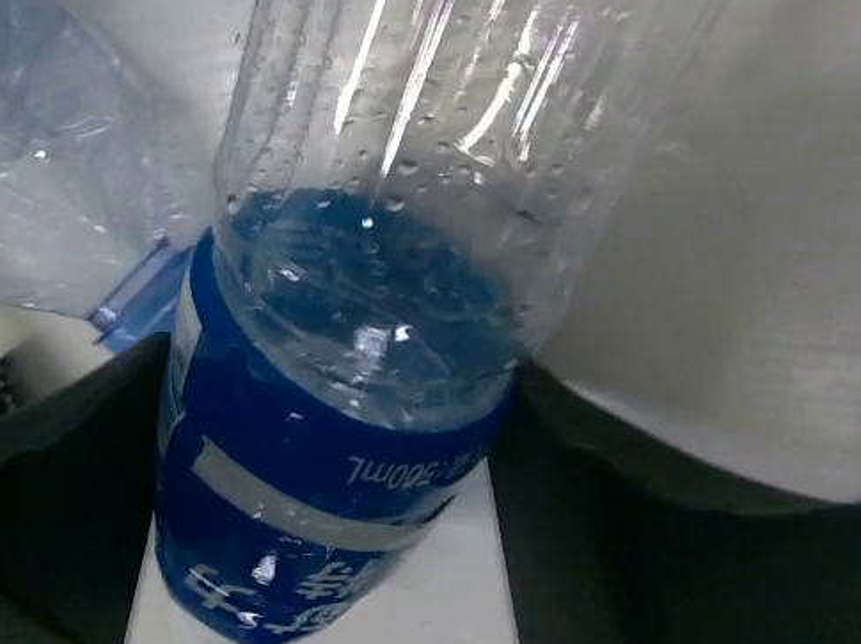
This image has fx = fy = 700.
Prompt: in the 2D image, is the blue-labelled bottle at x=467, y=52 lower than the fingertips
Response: No.

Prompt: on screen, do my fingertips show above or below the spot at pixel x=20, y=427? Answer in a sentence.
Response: In the image, the fingertips are above the spot at pixel x=20, y=427.

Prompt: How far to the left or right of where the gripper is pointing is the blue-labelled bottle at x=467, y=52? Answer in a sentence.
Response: The lateral move that lines the hand up with the blue-labelled bottle at x=467, y=52 is 2.6 centimeters right.

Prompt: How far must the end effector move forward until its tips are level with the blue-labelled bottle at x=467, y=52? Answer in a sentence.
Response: Counting only the direction the gripper points, the blue-labelled bottle at x=467, y=52 is ahead of the jaw tips by 2.8 centimeters.

